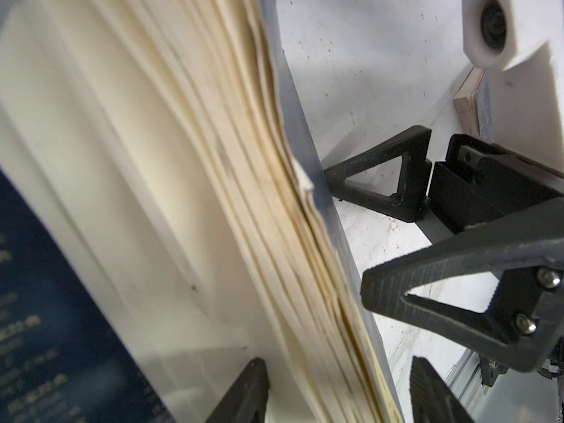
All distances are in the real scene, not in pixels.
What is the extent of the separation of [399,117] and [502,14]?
0.428 feet

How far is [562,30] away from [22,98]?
0.541 feet

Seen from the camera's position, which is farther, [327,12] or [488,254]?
[327,12]

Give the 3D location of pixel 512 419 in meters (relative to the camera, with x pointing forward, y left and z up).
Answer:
(0.404, -0.388, -0.332)

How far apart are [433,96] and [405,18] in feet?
0.241

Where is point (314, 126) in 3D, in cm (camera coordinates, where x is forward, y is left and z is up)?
(17.8, -2.2, 5.1)

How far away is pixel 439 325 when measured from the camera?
0.320 ft

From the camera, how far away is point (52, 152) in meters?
0.079

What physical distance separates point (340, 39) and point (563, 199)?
161 mm

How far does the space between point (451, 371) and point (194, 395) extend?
1.036 ft

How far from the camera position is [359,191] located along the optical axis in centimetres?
18.2

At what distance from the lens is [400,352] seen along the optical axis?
0.773 feet

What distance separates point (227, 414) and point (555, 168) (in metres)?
0.160

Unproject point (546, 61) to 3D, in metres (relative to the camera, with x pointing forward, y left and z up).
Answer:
(0.092, -0.103, 0.055)

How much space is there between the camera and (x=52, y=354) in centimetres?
8.7

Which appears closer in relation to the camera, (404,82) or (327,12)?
(327,12)

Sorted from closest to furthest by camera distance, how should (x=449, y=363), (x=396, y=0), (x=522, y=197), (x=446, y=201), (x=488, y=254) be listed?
(x=488, y=254)
(x=522, y=197)
(x=446, y=201)
(x=396, y=0)
(x=449, y=363)

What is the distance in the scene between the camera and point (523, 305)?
91 mm

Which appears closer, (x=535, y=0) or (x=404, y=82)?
(x=535, y=0)

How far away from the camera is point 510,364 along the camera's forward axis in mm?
97

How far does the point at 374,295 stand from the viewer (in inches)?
3.79

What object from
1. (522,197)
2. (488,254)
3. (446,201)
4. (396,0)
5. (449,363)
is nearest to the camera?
(488,254)

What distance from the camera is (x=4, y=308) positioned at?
0.268 feet
